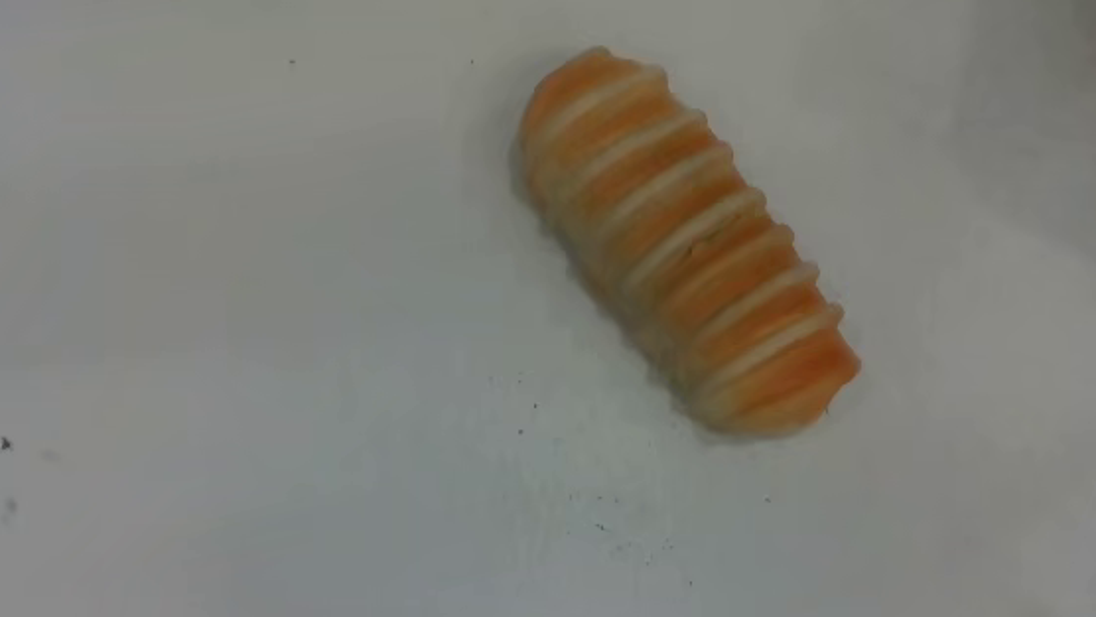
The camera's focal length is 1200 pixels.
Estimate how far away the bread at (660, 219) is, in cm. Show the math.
True span ≈ 14.5 cm
Opposite edges: (553, 74), (809, 421)
Apparent span = √((809 − 553)² + (421 − 74)²) = 431 px
Distance = focal length × true span / apparent span = 1200 × 14.5 / 431 = 40.4 cm
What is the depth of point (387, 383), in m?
0.41
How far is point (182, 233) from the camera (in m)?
0.41
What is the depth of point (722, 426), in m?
0.40
